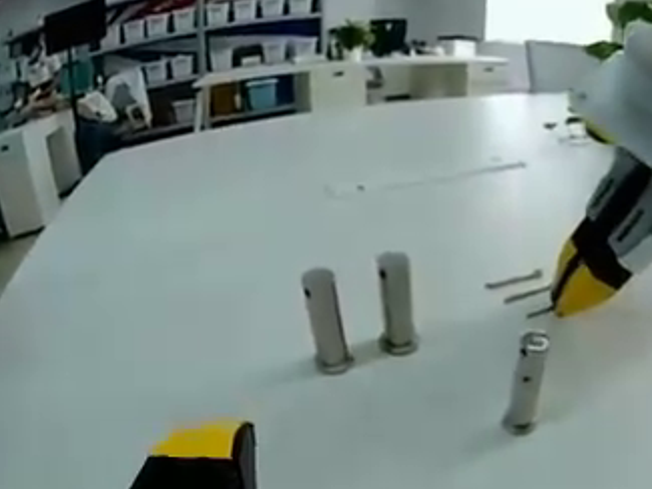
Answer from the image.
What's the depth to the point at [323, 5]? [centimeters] 459.5 cm.
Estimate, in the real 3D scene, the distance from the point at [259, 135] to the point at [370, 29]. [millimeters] 2937 mm.
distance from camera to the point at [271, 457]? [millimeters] 208 mm.
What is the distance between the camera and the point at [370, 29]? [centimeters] 330.6 cm.
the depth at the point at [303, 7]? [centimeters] 450.5 cm.
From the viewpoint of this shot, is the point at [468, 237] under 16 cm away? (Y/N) N.
